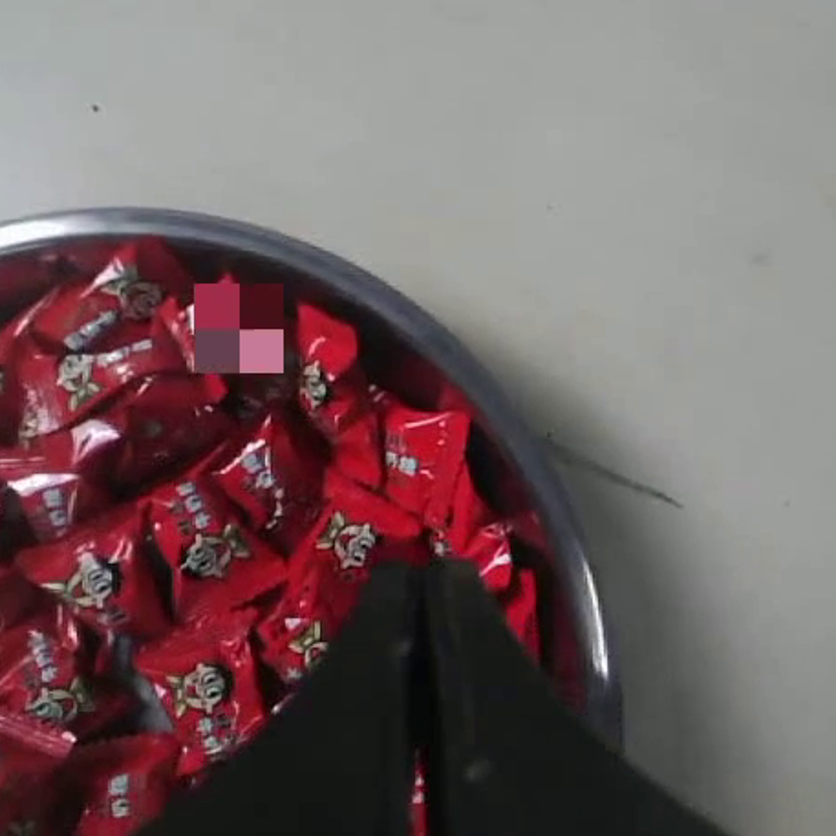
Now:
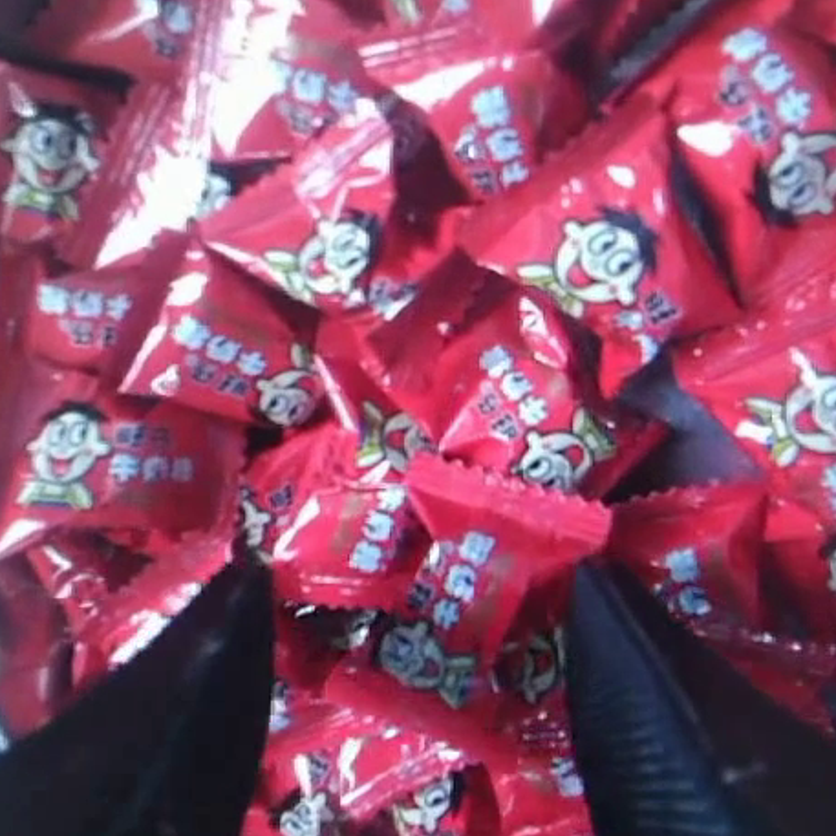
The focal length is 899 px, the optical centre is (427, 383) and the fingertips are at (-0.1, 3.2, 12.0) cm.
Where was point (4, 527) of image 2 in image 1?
out of view
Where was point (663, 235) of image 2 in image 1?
[127, 575]
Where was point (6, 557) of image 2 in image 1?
out of view
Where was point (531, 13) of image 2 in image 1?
[73, 457]
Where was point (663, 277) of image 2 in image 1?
[121, 597]
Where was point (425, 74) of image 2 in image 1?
[24, 476]
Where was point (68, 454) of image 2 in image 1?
out of view
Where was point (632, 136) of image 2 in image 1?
[123, 522]
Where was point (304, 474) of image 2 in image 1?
out of view
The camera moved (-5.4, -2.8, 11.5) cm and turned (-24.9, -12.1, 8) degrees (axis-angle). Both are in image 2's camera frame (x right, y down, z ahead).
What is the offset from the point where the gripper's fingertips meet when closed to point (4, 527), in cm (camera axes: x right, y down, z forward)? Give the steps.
Match in image 1: out of view, so can't triangulate
Estimated depth ≈ 13.4 cm
Right of the camera = (x − centre x) × depth ÷ focal length = (4 − 427) × 13.4 ÷ 899 = -6.3 cm
Down from the camera = (y − centre y) × depth ÷ focal length = (527 − 383) × 13.4 ÷ 899 = 2.1 cm
Offset = (right, down, depth) − fingertips = (-6.3, 2.1, 13.4) − (-0.1, 3.2, 12.0) = (-6.2, -1.1, 1.4) cm
Would the fingertips close on that exact spot? no
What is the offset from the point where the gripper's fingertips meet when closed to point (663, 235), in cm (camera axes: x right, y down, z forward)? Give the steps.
Match in image 1: (127, 575)
Lens distortion: small
Corrected for the turn = (127, 575) rotated by (24.9, 12.1, -8) degrees = (331, 203)
Disparity in x = 331 − 663 = -332 px
Pixels from centre = 331 − 427 = -96 px
Depth = (focal length × move right − pixels from centre × move ahead) ÷ disparity = (899 × (-5.4) − (-96) × 11.5) ÷ (-332) = (-4854.6 − (-1104)) ÷ (-332) = -3750.6 ÷ (-332) = 11.3 cm
Right of the camera = (x − centre x) × depth ÷ focal length = (663 − 427) × 11.3 ÷ 899 = 3.0 cm
Down from the camera = (y − centre y) × depth ÷ focal length = (235 − 383) × 11.3 ÷ 899 = -1.9 cm
Offset = (right, down, depth) − fingertips = (3.0, -1.9, 11.3) − (-0.1, 3.2, 12.0) = (3.1, -5.1, -0.7) cm
Would the fingertips close on that exact spot? no
